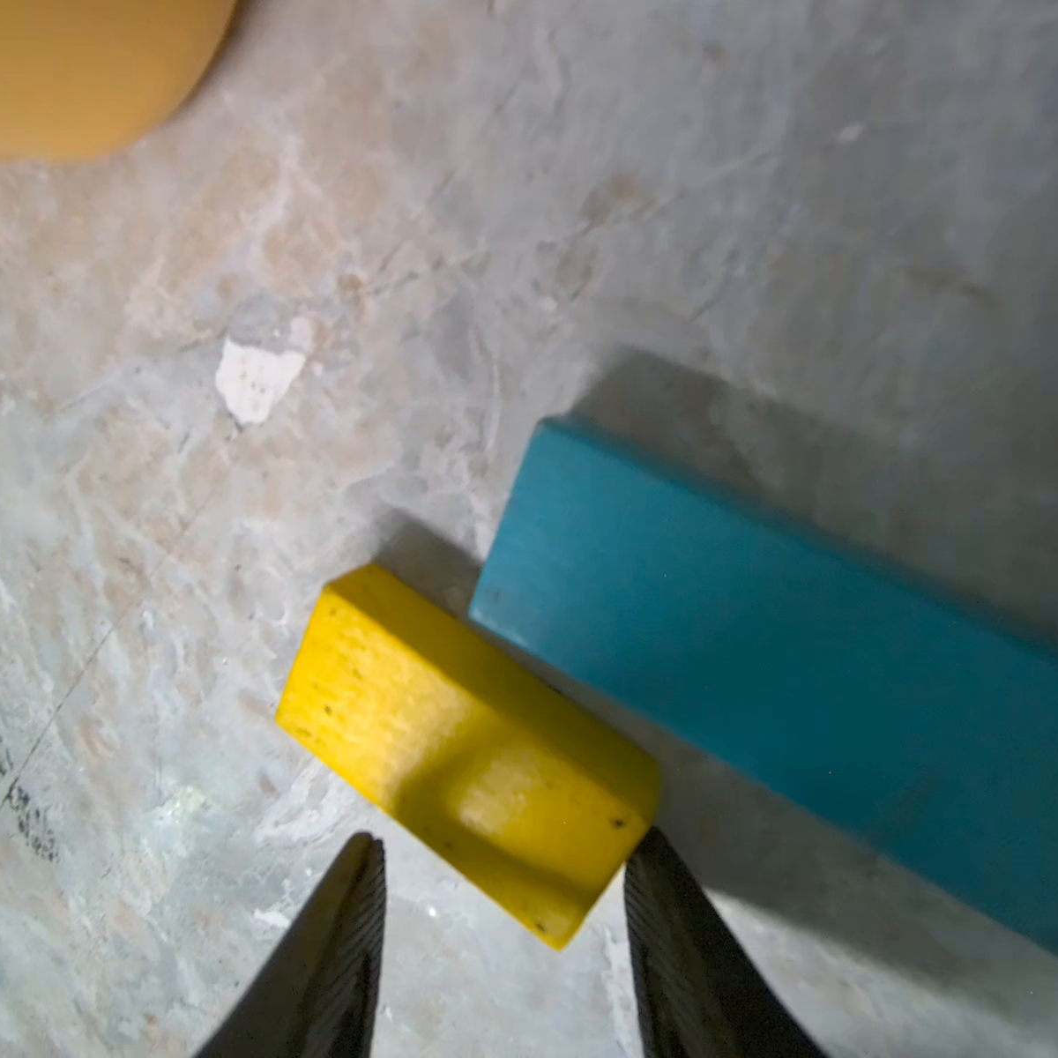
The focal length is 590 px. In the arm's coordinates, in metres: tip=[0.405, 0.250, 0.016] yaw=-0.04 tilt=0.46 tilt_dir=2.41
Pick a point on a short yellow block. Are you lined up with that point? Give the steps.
Short yellow block: pixel (452, 752)
Spot straight below the gripper: (489, 863)
Gap right in the picture ≈ -0.005 m
Gap up in the picture ≈ 0.019 m
Picture right, in the arm's axes = (cos(yaw), sin(yaw)) = (cos(-0.04), sin(-0.04)) = (0.999, -0.040)
Picture up, in the arm's axes = (-sin(yaw), cos(yaw)) = (0.040, 0.999)
Move = gap right · picture right + gap up · picture up = -0.005 · (0.999, -0.040) + 0.019 · (0.040, 0.999) = (-0.004, 0.019) m
Target = tip + move = (0.405, 0.250) + (-0.004, 0.019) = (0.401, 0.269) m
Length of the move = √((-0.004)² + 0.019²) = 0.019 m
Lined up (within 0.02 m)? 0.019 < 0.02, so yes
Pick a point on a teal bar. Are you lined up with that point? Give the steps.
Teal bar: pixel (913, 716)
Spot straight below the gripper: (489, 863)
Gap right in the picture ≈ 0.053 m
Gap up in the picture ≈ 0.034 m
Picture right, in the arm's axes = (cos(yaw), sin(yaw)) = (cos(-0.04), sin(-0.04)) = (0.999, -0.040)
Picture up, in the arm's axes = (-sin(yaw), cos(yaw)) = (0.040, 0.999)
Move = gap right · picture right + gap up · picture up = 0.053 · (0.999, -0.040) + 0.034 · (0.040, 0.999) = (0.054, 0.032) m
Target = tip + move = (0.405, 0.250) + (0.054, 0.032) = (0.459, 0.282) m
Length of the move = √(0.054² + 0.032²) = 0.063 m
Lined up (within 0.02 m)? 0.063 ≥ 0.02, so no
